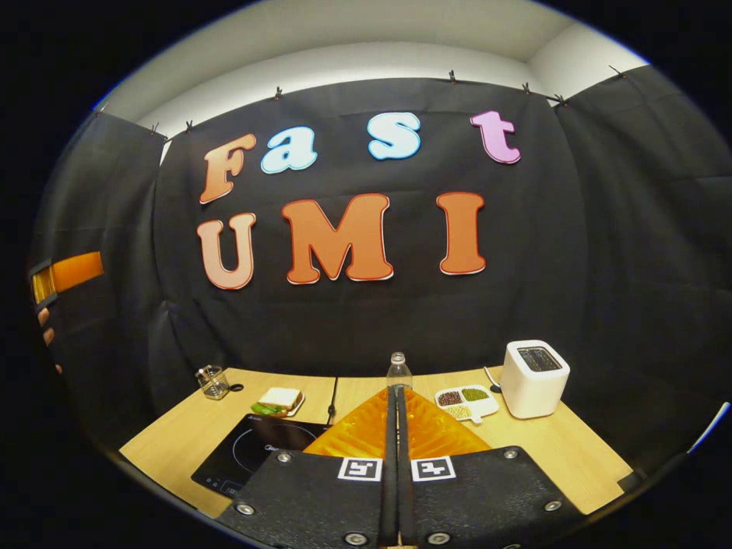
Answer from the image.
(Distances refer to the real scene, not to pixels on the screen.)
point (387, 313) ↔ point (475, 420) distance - 465 mm
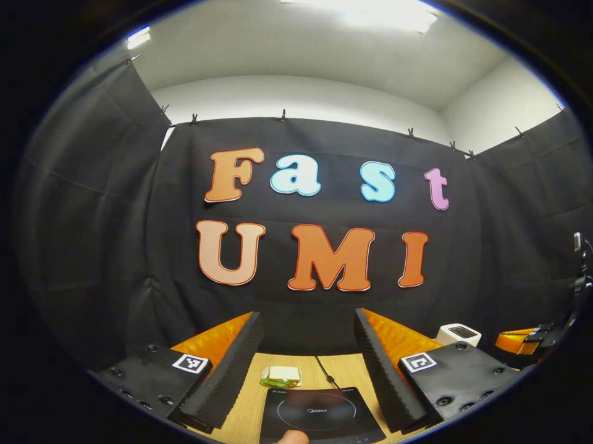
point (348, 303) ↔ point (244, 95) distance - 2413 mm
